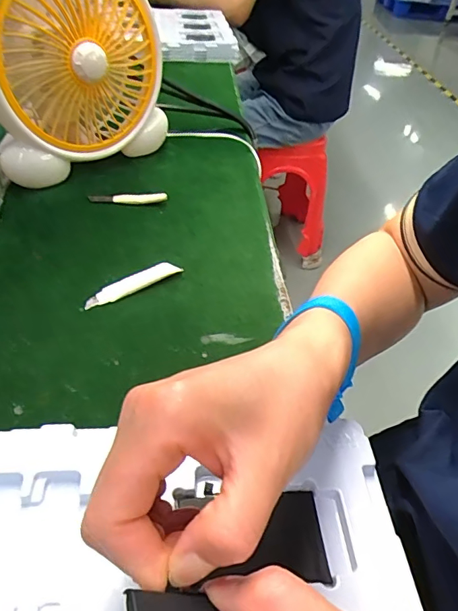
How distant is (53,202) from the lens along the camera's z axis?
51.4 centimetres

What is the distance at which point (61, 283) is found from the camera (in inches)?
16.63

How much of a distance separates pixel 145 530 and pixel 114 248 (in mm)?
344

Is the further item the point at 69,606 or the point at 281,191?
the point at 281,191

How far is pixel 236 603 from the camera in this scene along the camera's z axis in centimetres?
15.8

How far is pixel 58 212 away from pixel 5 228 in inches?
2.23

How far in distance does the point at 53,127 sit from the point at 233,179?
233 millimetres

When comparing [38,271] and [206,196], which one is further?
[206,196]

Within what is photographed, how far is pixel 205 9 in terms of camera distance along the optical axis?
1.076 m

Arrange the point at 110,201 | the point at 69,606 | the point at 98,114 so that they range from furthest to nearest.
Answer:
1. the point at 98,114
2. the point at 110,201
3. the point at 69,606

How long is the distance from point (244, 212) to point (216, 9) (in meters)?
0.837

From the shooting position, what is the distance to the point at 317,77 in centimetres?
122.1

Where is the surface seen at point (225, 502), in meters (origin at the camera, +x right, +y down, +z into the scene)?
(-0.001, 0.069, 0.165)

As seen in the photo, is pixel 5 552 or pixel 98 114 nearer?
pixel 5 552

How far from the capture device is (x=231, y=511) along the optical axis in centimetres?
16.3

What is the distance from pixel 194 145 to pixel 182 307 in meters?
0.315

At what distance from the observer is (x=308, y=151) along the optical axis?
142.1cm

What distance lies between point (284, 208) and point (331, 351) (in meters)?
1.693

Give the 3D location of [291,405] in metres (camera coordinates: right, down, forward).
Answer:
(0.025, 0.040, 0.188)

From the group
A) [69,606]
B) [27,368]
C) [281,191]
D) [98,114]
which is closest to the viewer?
[69,606]

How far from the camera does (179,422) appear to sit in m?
0.166

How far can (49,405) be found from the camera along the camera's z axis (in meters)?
0.332

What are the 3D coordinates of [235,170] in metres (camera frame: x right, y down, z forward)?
(0.008, -0.175, 0.606)
